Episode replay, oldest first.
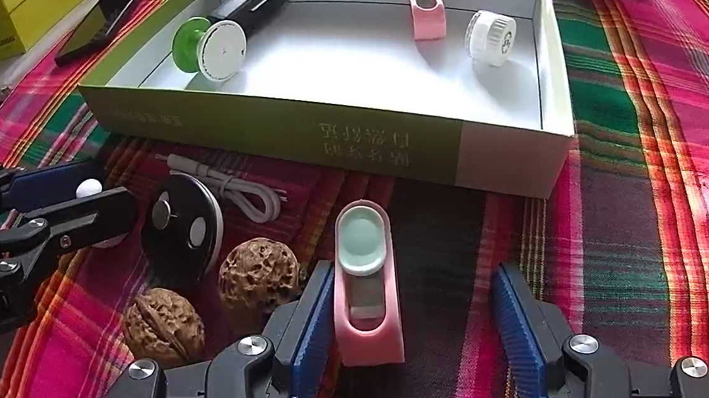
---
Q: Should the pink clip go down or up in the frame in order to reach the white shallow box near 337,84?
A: Up
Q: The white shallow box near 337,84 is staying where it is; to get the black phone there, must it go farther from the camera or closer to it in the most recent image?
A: Closer
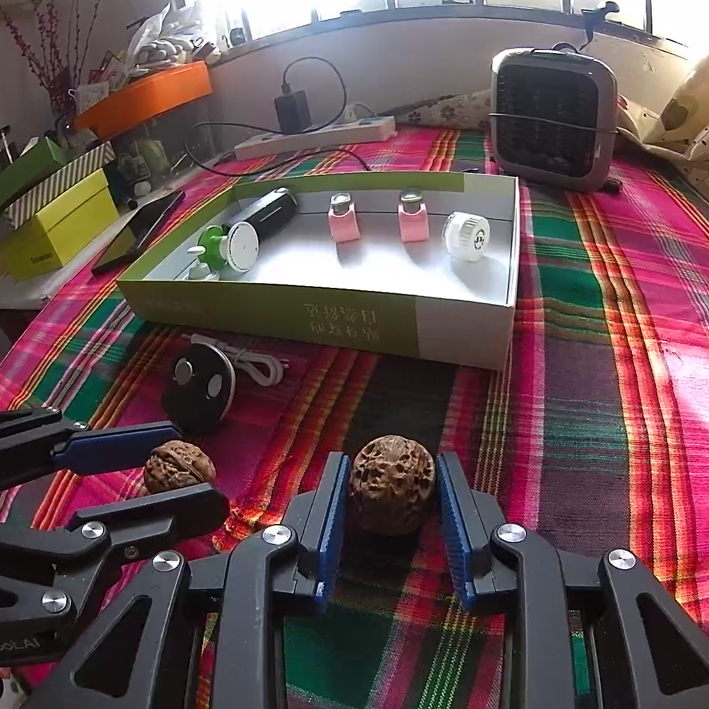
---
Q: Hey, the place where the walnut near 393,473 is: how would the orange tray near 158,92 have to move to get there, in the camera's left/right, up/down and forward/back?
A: Right 37.6 centimeters; down 48.2 centimeters; back 28.4 centimeters
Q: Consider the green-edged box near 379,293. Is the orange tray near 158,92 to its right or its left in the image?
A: Left
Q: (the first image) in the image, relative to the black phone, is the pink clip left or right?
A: Right
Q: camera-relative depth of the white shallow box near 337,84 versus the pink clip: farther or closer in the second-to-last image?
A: Farther
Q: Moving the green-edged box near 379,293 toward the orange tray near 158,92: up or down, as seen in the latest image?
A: Up
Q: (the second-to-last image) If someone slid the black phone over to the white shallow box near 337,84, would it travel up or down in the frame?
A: Down
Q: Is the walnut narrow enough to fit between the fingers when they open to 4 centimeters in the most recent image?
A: Yes
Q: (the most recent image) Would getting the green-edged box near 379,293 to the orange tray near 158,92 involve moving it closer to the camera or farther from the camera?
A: Farther
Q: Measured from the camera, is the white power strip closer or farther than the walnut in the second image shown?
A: Farther
